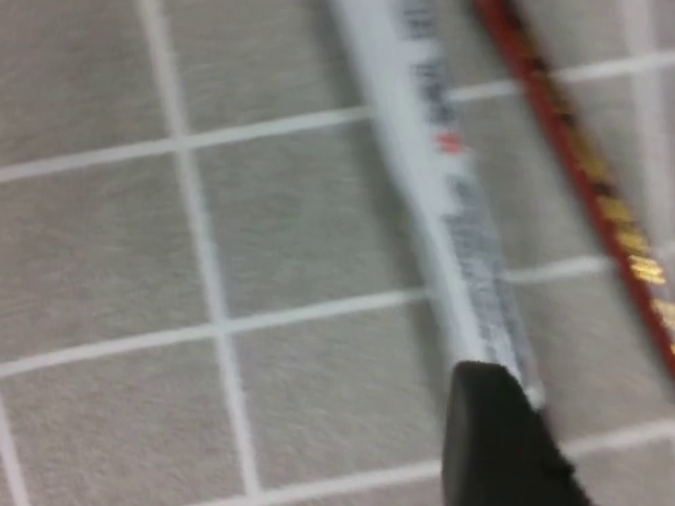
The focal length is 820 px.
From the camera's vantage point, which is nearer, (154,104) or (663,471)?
(154,104)

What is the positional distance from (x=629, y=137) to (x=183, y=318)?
0.100 meters

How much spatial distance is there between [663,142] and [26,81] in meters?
0.130

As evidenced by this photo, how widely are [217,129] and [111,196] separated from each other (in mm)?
25

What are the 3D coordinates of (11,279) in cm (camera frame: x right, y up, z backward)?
(-6.6, -0.5, -16.4)

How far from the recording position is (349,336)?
0.174 metres

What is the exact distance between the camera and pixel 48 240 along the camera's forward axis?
164 mm

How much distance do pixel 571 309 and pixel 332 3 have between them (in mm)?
81

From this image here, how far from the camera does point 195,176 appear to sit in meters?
0.165

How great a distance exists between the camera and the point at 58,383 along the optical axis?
16.9 cm

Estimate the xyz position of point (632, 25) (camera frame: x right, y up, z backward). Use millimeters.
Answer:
(59, 46, -171)

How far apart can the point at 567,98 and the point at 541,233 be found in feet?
0.092

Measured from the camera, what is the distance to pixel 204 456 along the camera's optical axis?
17.5 centimetres

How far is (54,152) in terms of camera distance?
0.162 metres

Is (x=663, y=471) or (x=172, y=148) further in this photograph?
(x=663, y=471)

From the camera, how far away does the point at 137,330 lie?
0.555 ft

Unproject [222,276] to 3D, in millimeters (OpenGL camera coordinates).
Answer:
(-24, -5, -169)

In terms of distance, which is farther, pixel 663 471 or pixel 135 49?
pixel 663 471

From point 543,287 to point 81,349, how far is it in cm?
9.8

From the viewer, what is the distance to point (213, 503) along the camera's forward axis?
0.177 metres

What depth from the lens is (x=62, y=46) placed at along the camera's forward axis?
15.9 centimetres
